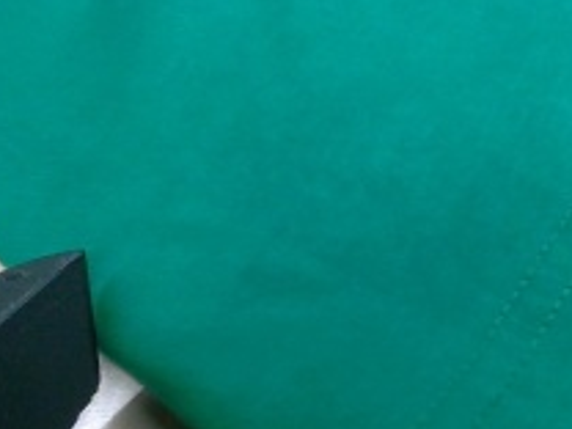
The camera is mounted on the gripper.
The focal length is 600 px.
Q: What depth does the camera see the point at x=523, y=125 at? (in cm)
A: It's about 11.4 centimeters away.
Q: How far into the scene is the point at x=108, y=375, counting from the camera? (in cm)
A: Depth: 9.2 centimeters.
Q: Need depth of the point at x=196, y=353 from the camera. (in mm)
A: Close to 93 millimeters.
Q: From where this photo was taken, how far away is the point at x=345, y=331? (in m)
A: It's roughly 0.093 meters from the lens.
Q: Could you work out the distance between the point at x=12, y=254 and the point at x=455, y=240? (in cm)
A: It comes to 7.5 centimeters.
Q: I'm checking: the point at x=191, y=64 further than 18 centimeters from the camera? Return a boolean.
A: False
